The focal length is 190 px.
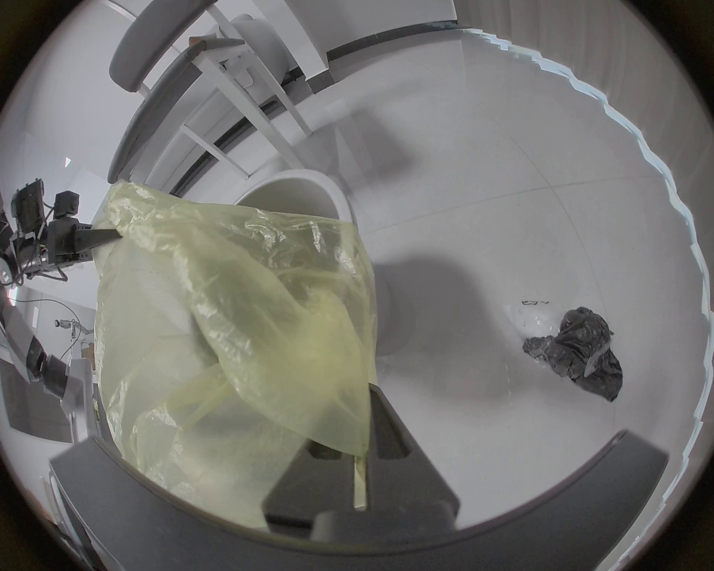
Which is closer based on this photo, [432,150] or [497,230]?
[497,230]

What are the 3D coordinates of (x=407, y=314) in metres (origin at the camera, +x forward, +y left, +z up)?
(0.332, -0.089, -0.049)

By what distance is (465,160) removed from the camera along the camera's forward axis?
36.0 centimetres

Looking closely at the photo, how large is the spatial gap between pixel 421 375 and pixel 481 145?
0.531 metres

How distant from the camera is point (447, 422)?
0.258 meters

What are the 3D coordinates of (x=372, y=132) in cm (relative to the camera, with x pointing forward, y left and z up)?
(49.4, -4.6, 47.1)

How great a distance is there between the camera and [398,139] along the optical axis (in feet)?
1.471

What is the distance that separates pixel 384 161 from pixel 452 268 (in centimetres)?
33.0

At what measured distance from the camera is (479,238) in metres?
0.314

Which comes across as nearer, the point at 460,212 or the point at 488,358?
the point at 488,358

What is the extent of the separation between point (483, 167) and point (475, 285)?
0.278 m

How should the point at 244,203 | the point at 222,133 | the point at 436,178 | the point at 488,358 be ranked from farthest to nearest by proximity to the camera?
1. the point at 222,133
2. the point at 436,178
3. the point at 488,358
4. the point at 244,203

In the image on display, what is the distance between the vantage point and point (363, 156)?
0.475 meters

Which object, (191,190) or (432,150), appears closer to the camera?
(432,150)

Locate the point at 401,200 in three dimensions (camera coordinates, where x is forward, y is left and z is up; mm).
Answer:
(395, -96, 187)

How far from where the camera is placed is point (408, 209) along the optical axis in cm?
38.3

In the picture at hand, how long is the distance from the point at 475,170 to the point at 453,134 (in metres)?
0.147

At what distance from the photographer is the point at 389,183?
0.418 meters

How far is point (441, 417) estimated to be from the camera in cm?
26.4

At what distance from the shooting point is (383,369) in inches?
12.68

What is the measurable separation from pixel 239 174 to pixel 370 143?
1.923 feet

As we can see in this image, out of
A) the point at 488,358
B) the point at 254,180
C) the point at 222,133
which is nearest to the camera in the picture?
the point at 488,358

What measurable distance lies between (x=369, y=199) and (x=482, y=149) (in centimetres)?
30.6
